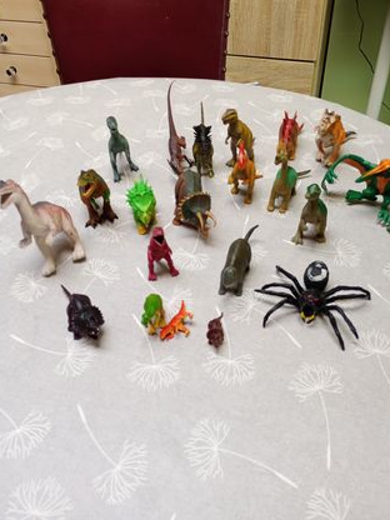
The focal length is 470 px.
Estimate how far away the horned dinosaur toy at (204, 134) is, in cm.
80.7
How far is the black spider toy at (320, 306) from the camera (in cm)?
54.2
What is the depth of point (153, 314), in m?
0.518
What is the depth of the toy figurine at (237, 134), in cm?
90.0
